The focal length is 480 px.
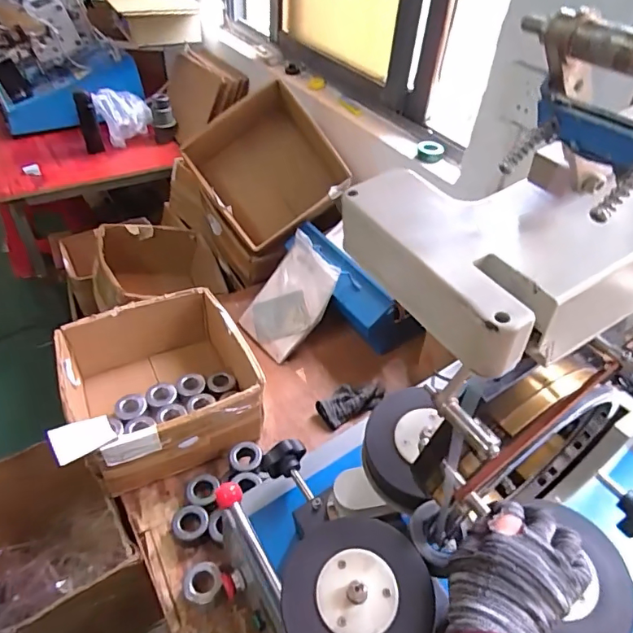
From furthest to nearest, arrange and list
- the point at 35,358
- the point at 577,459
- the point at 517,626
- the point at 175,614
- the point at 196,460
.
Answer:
the point at 35,358 → the point at 196,460 → the point at 175,614 → the point at 577,459 → the point at 517,626

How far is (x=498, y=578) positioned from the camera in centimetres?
38.1

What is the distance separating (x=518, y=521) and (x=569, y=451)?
0.701 feet

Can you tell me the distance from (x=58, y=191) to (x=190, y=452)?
3.827 feet

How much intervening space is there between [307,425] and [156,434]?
13.51 inches

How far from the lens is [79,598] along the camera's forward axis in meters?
0.783

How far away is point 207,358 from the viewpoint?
113.9 cm

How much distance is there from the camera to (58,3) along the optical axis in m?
1.686

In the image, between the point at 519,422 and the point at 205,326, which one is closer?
the point at 519,422

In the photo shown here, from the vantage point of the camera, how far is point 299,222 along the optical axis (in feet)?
4.029

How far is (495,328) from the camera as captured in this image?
18.1cm

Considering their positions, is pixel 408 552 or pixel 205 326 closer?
pixel 408 552

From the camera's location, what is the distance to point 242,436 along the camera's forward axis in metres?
0.957

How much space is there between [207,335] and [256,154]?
1.862 feet

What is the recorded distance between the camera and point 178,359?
3.695 ft

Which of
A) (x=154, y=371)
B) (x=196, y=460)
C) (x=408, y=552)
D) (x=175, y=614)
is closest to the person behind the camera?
(x=408, y=552)

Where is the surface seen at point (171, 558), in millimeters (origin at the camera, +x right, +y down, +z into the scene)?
(-249, 414, 827)

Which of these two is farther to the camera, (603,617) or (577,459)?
(577,459)

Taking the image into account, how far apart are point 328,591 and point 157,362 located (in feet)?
2.613

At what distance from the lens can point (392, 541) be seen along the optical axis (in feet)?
1.479

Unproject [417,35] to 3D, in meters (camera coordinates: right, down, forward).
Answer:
(0.254, -0.705, 1.211)

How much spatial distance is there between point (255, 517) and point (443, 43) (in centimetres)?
110.2

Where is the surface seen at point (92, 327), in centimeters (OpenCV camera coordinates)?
(-45.9, 2.2, 98.9)
